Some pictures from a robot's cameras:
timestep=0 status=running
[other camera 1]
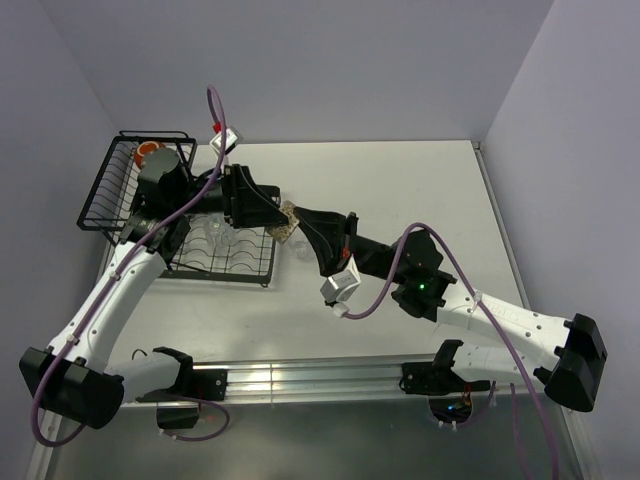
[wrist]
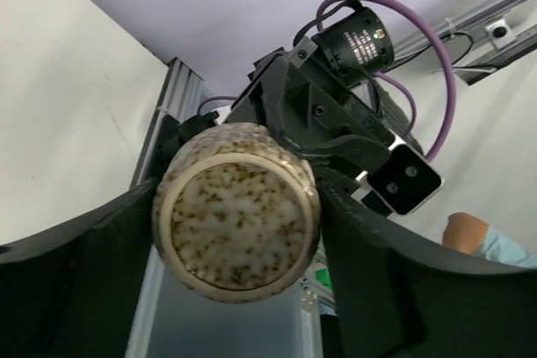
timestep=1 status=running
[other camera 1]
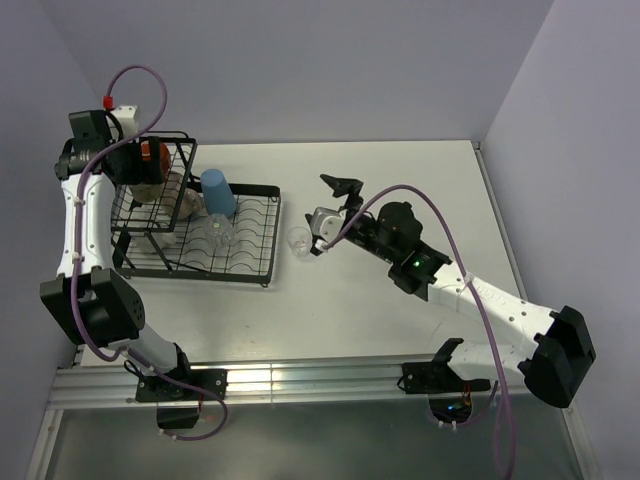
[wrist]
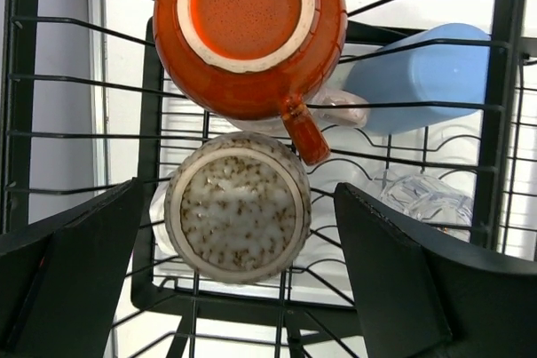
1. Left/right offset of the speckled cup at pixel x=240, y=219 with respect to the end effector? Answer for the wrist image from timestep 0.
That's 2 millimetres right.
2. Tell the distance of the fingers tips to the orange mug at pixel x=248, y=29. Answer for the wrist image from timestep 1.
roughly 65 millimetres
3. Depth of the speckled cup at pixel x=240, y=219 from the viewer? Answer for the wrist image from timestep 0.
Approximately 130 millimetres.
